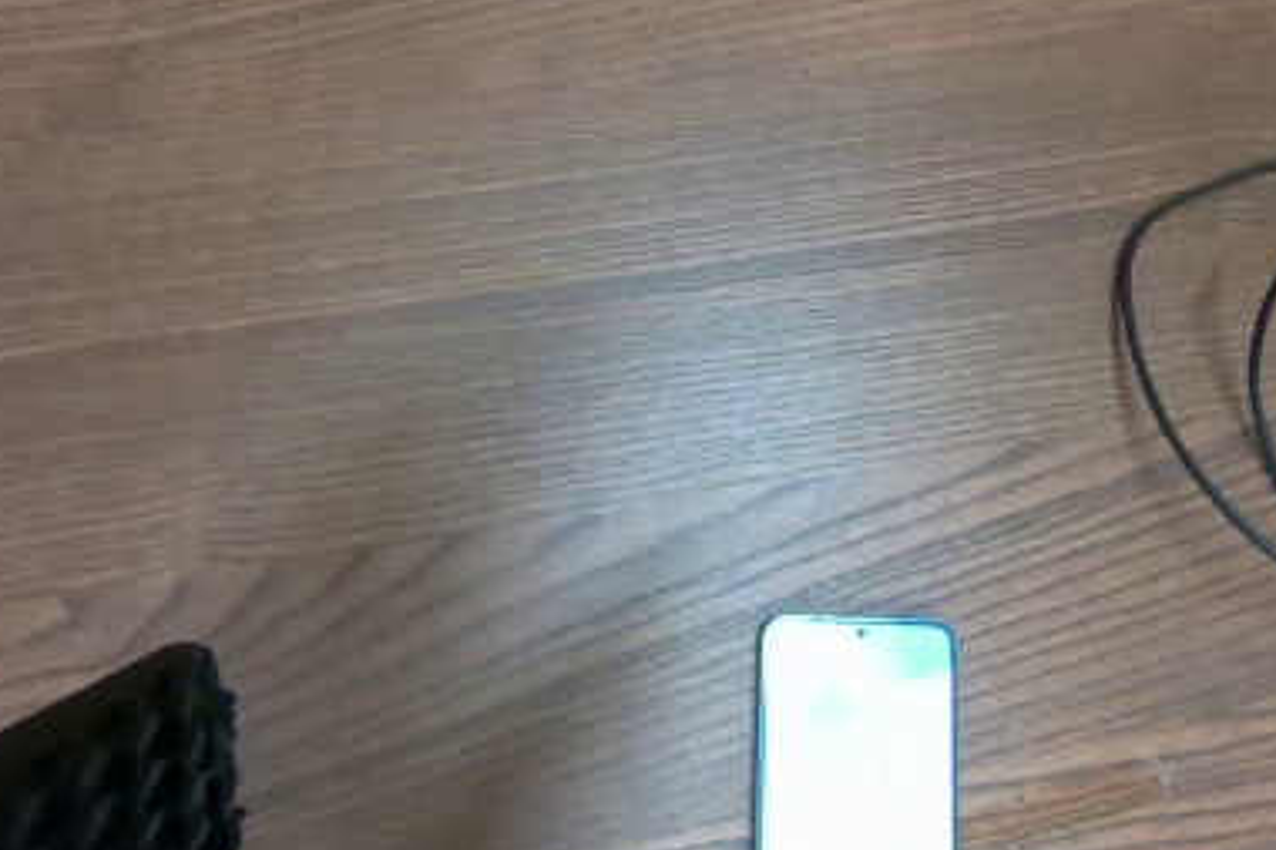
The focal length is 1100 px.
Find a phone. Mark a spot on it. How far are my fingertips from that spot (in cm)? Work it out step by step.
Where the fingertips would meet: pixel (747, 705), depth ≈ 9.5 cm
Phone: pixel (857, 697), depth ≈ 41.1 cm
Ahead = object depth − fingertip depth = 41.1 − 9.5 = 31.6 cm
Right of the fingertips ≈ 3.9 cm
Down from the fingertips ≈ 10.9 cm
Distance = √(ahead² + right² + down²) = √(31.6² + 3.9² + 10.9²) = 33.7 cm
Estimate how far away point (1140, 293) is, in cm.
48.1
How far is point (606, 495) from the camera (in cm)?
42.0
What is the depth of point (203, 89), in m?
0.43
